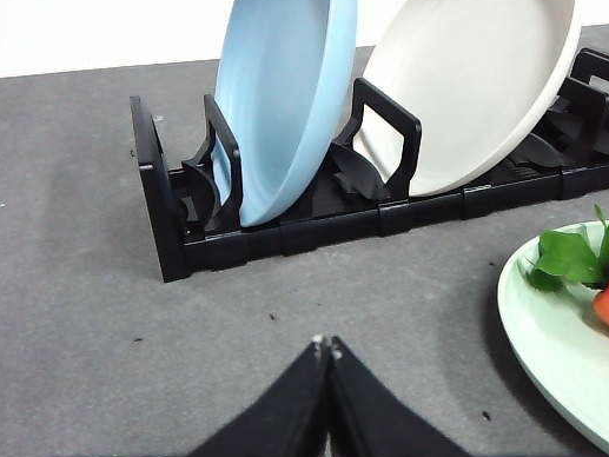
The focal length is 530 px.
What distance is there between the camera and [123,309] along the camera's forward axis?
308 mm

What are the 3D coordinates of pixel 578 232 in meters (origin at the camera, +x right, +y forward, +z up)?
(0.163, 0.313, -0.002)

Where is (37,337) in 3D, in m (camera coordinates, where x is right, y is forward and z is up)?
(-0.142, 0.291, -0.058)

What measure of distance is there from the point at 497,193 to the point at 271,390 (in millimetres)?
322

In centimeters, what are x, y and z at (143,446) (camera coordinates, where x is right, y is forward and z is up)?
(-7.0, 23.2, -9.4)

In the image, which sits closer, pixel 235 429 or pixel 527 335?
pixel 235 429

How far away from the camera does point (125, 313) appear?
1.000 feet

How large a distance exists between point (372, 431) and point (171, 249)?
0.250 m

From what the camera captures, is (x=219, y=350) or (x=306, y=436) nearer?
(x=306, y=436)

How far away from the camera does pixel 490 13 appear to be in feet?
1.267

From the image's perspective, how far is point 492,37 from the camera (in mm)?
377

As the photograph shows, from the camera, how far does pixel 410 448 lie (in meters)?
0.078

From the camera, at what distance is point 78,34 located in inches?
26.20

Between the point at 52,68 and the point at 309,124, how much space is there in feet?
1.789

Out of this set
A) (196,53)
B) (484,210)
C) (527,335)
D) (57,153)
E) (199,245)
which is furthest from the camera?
(196,53)

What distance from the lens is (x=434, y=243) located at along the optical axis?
0.356 m

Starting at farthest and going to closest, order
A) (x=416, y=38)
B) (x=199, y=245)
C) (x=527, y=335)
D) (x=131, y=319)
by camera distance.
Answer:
(x=416, y=38)
(x=199, y=245)
(x=131, y=319)
(x=527, y=335)

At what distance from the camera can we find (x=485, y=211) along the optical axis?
38.5cm

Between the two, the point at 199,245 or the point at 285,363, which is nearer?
the point at 285,363

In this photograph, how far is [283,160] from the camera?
1.086 ft

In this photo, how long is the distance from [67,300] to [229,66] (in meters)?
0.193

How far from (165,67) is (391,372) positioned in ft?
1.799

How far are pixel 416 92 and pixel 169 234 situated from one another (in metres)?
0.226
